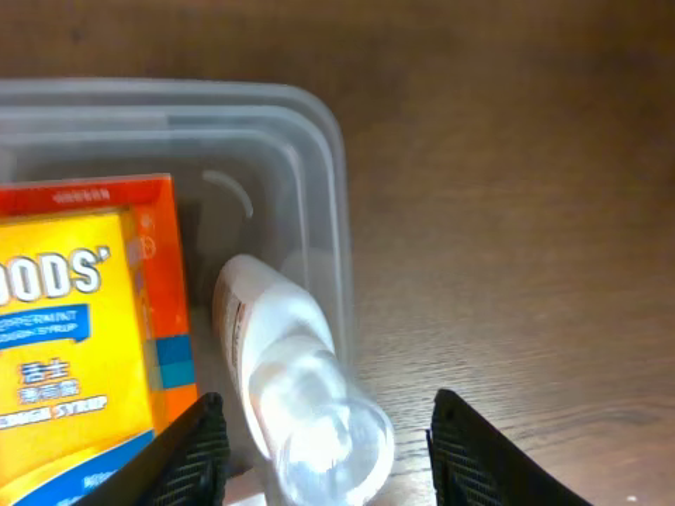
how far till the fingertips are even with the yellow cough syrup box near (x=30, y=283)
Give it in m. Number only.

0.046

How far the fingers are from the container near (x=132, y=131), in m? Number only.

0.181

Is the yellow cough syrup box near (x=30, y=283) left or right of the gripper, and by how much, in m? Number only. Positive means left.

0.089

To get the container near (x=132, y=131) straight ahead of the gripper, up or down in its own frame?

up

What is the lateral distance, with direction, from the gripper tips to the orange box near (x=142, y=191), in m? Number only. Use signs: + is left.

0.075

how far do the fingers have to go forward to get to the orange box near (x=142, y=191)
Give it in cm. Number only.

10.3

